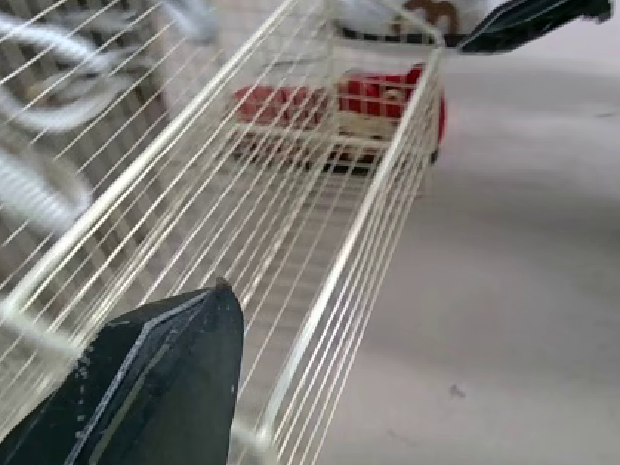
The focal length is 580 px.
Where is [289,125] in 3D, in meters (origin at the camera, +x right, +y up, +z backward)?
(-0.013, 0.075, -0.417)

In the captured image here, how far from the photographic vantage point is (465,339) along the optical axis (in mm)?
306

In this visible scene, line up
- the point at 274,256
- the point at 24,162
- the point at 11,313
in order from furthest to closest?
1. the point at 274,256
2. the point at 24,162
3. the point at 11,313

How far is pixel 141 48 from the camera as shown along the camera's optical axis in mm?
289

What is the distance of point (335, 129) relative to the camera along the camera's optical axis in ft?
1.316

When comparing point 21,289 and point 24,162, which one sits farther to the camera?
point 24,162

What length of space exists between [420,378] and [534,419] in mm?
59

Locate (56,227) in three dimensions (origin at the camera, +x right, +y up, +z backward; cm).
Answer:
(-8.4, 0.2, -20.5)

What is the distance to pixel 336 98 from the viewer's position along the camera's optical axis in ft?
1.312

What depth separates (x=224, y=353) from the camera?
9.1 cm

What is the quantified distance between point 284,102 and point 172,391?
1.199ft

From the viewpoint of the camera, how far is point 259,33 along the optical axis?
263 millimetres

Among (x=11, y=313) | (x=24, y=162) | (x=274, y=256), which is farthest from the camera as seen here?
(x=274, y=256)

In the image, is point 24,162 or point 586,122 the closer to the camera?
point 24,162

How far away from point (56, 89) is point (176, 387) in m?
0.169

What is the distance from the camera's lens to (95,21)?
274 mm

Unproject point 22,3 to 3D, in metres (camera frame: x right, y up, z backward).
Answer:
(-0.113, 0.090, -0.248)

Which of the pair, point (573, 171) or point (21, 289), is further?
point (573, 171)

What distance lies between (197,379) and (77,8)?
23.7cm

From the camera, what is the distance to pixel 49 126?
0.214 m

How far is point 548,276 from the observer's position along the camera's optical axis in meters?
0.333

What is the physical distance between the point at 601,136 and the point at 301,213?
23.9cm

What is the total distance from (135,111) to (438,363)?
0.202m
